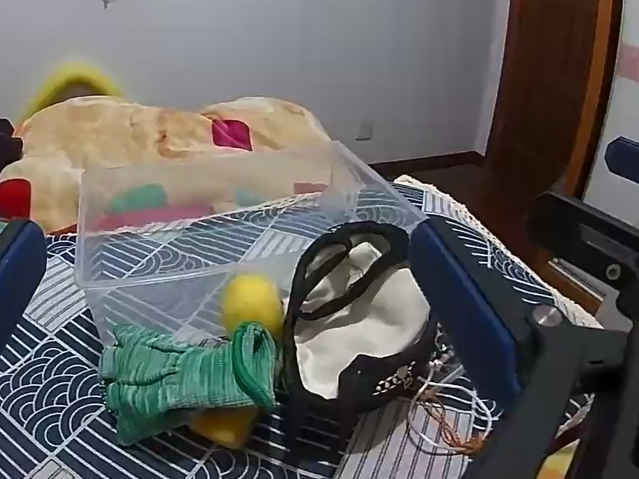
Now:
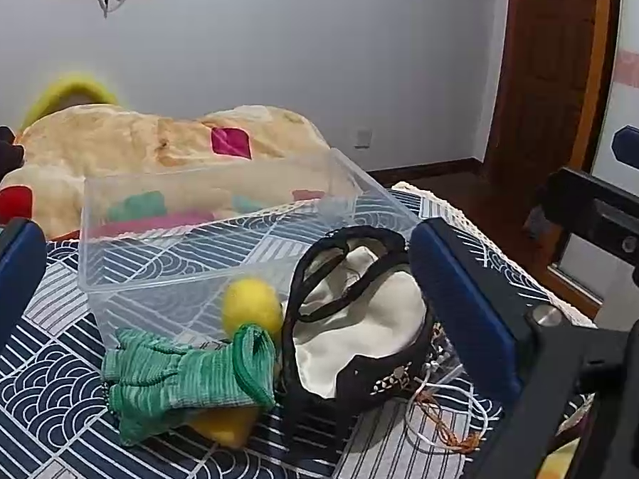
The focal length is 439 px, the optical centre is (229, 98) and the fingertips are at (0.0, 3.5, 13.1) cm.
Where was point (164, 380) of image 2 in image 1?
[162, 379]
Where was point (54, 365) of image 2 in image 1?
[51, 362]
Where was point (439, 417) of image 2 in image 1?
[442, 417]
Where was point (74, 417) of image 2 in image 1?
[71, 415]
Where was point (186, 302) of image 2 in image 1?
[186, 298]
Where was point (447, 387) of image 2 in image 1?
[450, 386]
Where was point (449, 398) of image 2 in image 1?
[452, 397]
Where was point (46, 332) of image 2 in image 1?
[43, 329]
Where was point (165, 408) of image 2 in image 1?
[163, 408]
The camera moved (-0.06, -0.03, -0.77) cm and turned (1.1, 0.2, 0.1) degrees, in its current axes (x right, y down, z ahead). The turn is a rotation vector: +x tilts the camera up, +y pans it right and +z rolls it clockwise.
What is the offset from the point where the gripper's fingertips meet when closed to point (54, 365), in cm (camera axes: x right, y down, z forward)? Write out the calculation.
Match in image 1: (51, 362)
Lens distortion: too large to triangulate
Depth: about 25.3 cm
Right of the camera: about -12.5 cm
Down from the camera: about 19.1 cm
From the fingertips = (right, down, depth) - fingertips = (-12.5, 19.1, 25.3) - (0.0, 3.5, 13.1) = (-12.5, 15.6, 12.2) cm
Would the fingertips close on that exact spot? no
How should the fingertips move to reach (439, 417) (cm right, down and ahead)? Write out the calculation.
Match in image 1: (442, 417)
Lens distortion: too large to triangulate
Depth: about 20.2 cm
Right of the camera: about 13.6 cm
Down from the camera: about 20.6 cm
From the fingertips = (right, down, depth) - fingertips = (13.6, 20.6, 20.2) - (0.0, 3.5, 13.1) = (13.6, 17.1, 7.1) cm
Would the fingertips close on that exact spot? no
